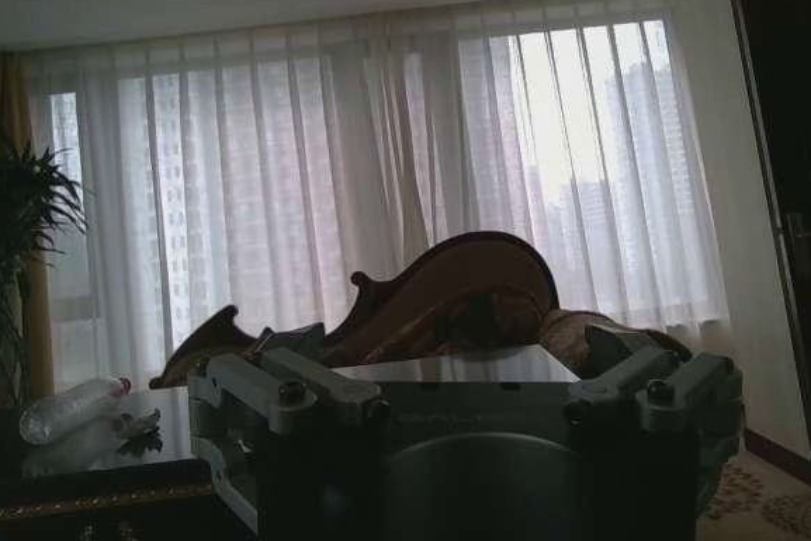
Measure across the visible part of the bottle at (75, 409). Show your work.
Real size: about 5.7 cm
Endpoints: (66, 389), (82, 425)
Size in pixels = sqrt((82 - 66)^2 + (425 - 389)^2) = 39 px
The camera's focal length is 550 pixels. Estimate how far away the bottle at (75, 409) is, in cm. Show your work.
Distance from the camera = focal length * real size / size in pixels = 550 * 5.7 / 39 = 80.4 cm
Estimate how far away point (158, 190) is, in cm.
286.3
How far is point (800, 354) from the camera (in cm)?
190.8
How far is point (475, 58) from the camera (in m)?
3.001
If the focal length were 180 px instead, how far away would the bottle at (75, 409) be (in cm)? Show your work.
Distance from the camera = focal length * real size / size in pixels = 180 * 5.7 / 39 = 26.3 cm
